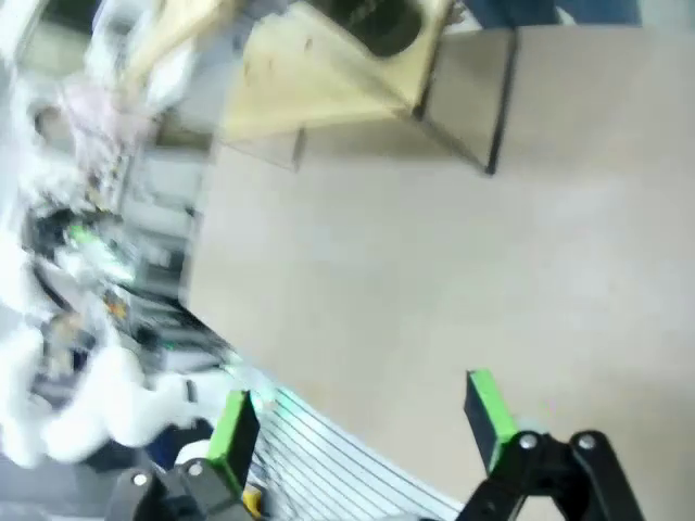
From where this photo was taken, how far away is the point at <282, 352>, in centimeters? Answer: Roughly 74.2 centimeters.
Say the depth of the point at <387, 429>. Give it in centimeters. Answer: Roughly 53.4 centimeters.
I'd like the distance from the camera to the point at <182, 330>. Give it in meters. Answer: Roughly 2.072 meters.
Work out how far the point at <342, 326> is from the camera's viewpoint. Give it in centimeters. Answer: Roughly 65.0 centimeters.
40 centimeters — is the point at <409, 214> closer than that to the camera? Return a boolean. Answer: False
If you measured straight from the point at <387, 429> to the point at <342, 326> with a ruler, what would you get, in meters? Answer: Roughly 0.189 meters.
